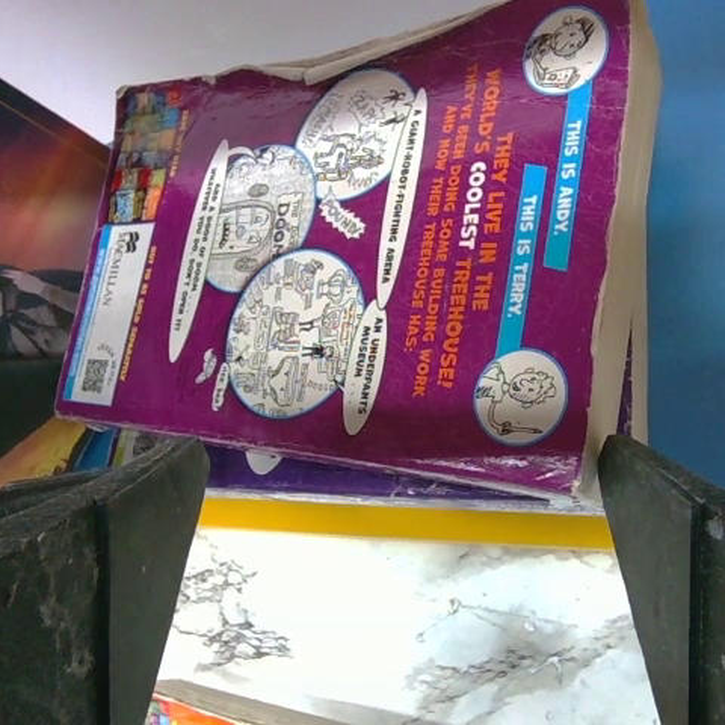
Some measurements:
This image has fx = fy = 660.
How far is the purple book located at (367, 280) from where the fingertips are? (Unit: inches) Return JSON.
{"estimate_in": 2.2}
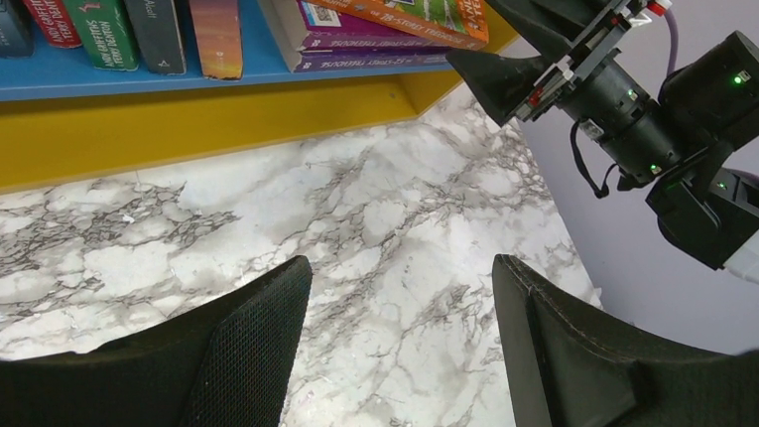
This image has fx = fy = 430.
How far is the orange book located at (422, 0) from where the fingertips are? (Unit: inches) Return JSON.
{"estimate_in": 11.4}
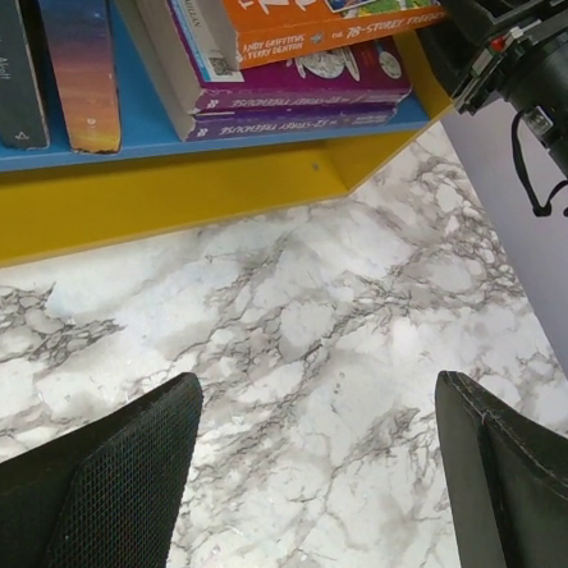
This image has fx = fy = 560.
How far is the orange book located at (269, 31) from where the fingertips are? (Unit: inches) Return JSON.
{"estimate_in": 9.8}
